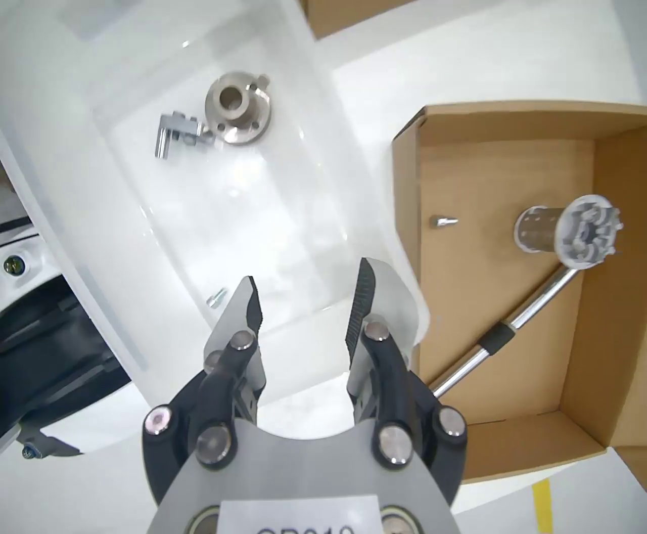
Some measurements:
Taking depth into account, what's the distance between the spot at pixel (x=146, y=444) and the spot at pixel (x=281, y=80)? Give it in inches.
About 10.1 in
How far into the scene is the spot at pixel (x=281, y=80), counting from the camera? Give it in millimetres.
About 206 mm
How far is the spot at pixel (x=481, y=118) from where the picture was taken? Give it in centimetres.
About 15.3 cm
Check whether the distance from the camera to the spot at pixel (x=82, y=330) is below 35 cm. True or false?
False
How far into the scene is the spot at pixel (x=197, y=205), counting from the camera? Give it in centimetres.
About 23.2 cm
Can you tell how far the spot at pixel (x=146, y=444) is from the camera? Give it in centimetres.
About 6.2 cm
